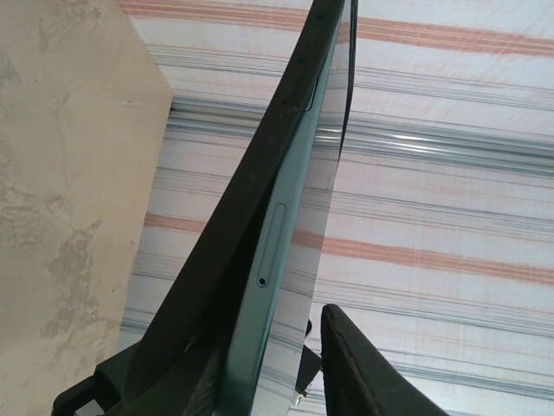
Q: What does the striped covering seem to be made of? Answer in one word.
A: Fabric
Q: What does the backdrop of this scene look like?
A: There is a pale striped covering, with a plain beige surface on the left.
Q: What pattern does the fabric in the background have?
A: It has stripes in orange and grey tones on a pale background.
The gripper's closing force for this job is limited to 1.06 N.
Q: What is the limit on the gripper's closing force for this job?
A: The closing force is limited to 1.06 N.
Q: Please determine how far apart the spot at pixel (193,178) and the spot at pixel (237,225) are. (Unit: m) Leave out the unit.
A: 0.705
